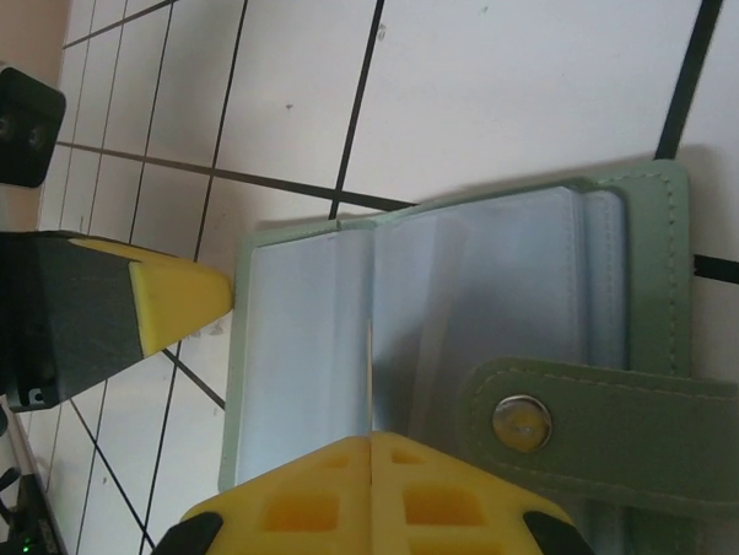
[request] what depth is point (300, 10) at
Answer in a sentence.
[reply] The depth is 7.8 inches.
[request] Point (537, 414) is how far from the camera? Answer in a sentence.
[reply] It's about 3.4 inches away.
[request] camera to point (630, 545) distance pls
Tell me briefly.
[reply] 3.7 inches or so.
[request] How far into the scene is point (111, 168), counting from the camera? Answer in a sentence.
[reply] The camera is 14.2 inches from point (111, 168).
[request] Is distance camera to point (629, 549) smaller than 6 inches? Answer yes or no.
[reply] Yes.
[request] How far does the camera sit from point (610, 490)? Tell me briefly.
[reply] Looks like 3.2 inches.
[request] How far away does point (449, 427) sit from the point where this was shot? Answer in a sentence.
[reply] Point (449, 427) sits about 4.7 inches away.
